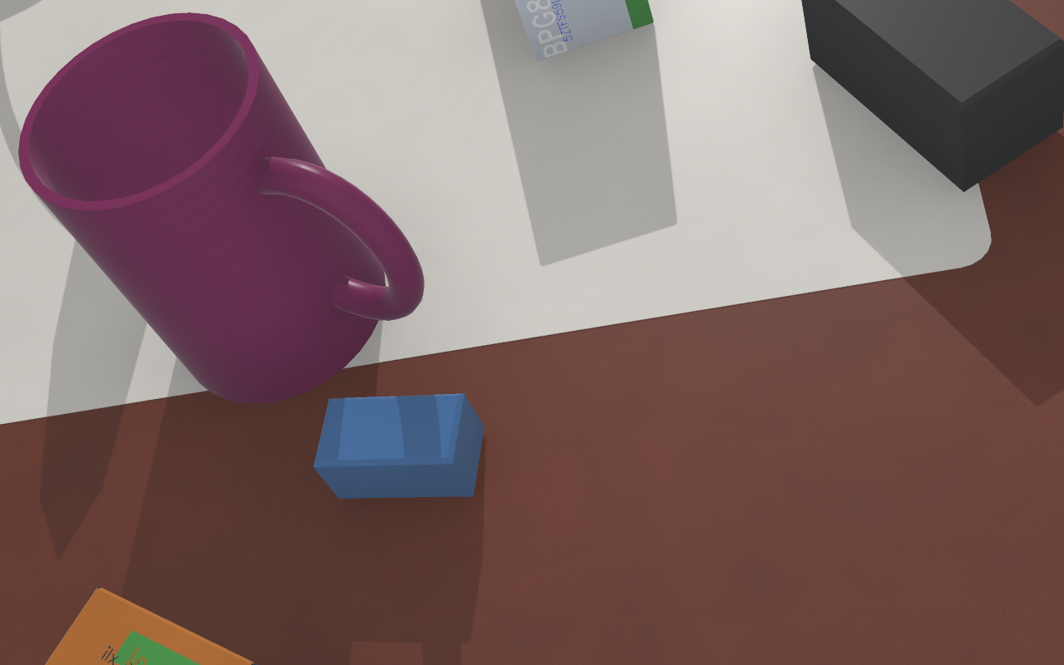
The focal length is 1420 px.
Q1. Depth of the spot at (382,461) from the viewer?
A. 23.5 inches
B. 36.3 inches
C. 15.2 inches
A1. C.

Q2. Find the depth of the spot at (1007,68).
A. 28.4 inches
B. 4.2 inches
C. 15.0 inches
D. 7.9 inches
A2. C.

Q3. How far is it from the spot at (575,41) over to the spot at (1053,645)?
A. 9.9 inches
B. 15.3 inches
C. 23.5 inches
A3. A.

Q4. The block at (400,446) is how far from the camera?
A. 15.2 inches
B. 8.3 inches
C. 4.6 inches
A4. A.

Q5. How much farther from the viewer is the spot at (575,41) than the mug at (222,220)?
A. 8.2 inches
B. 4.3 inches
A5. B.

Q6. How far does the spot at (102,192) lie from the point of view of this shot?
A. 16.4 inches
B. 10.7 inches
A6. A.

